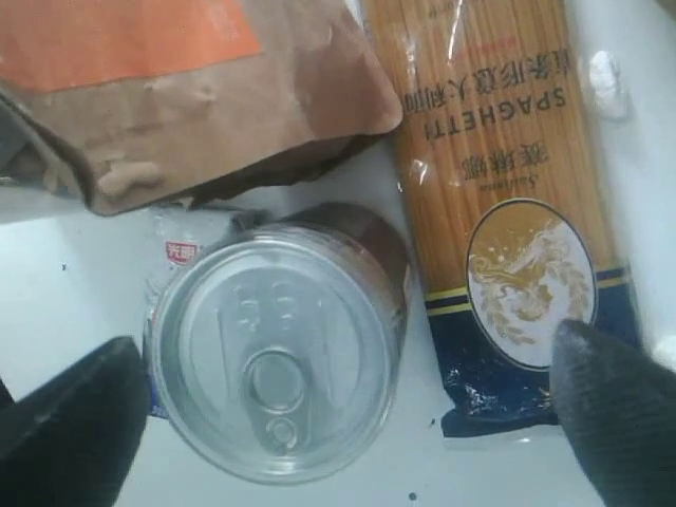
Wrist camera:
**Check which of point (34, 263) and point (570, 417) is farther from the camera.
A) point (34, 263)
B) point (570, 417)**
A

**Tell me how far into the scene point (562, 123) sits, measured from the camera.
A) 0.327 m
B) 0.501 m
C) 0.214 m**
C

**Find the depth of point (128, 396).
A) 0.094 m
B) 0.161 m
C) 0.275 m**
A

**Please tell me the depth of point (319, 323) as seen from the camera.
A) 0.148 m
B) 0.081 m
C) 0.045 m
D) 0.025 m**
A

**Point (34, 263) is how far from point (319, 323)?
A) 0.225 m
B) 0.143 m**
A

**what is distance of point (609, 15) to the camera
A) 0.994 m
B) 0.476 m
C) 2.076 m
D) 0.228 m**
D

**So how far away from us is point (150, 308) in this picture?
A) 0.119 m
B) 0.058 m
C) 0.029 m
D) 0.242 m**
D

**How far would I have to move to get from point (609, 15) to point (570, 417) in a straight line?
A) 0.069 m
B) 0.041 m
C) 0.200 m
D) 0.118 m**
C

